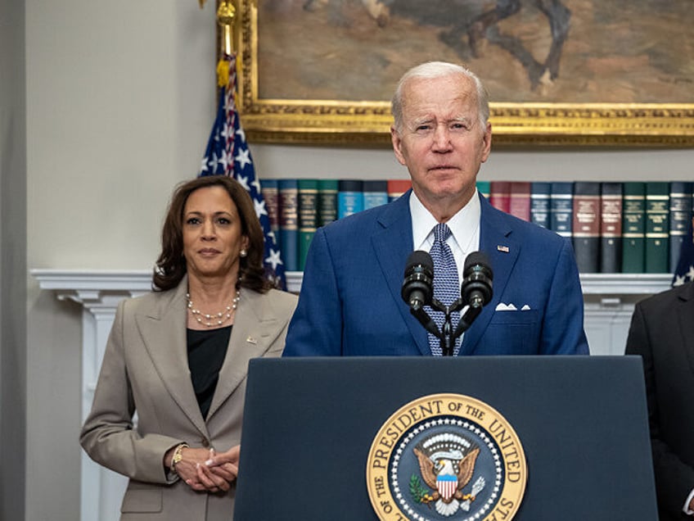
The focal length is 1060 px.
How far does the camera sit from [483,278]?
1.79m

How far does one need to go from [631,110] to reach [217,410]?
2.86 m

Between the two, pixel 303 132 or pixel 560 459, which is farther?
pixel 303 132

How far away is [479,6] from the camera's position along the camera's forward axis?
17.2 feet

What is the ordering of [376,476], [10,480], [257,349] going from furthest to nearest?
[10,480]
[257,349]
[376,476]

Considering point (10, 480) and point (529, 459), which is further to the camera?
point (10, 480)

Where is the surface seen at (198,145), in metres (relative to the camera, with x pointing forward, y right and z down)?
(5.26, -0.74, -0.57)

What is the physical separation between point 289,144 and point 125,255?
98 cm

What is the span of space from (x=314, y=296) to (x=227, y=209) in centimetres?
152

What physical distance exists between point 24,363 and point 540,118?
109 inches

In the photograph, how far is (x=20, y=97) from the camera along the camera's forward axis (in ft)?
16.7

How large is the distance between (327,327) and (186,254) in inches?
61.1

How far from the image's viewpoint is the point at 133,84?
523 centimetres

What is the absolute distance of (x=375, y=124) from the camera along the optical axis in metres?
5.17

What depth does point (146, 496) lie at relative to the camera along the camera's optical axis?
3.33 metres

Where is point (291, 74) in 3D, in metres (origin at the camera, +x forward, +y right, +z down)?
(5.20, -0.27, -0.91)

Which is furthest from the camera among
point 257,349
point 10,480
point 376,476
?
point 10,480

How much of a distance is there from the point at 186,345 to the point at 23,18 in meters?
2.51

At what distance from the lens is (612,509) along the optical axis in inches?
63.3

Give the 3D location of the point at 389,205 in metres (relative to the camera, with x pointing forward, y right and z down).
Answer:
(2.38, 0.10, -0.12)

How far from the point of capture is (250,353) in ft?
11.2

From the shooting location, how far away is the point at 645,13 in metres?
5.24
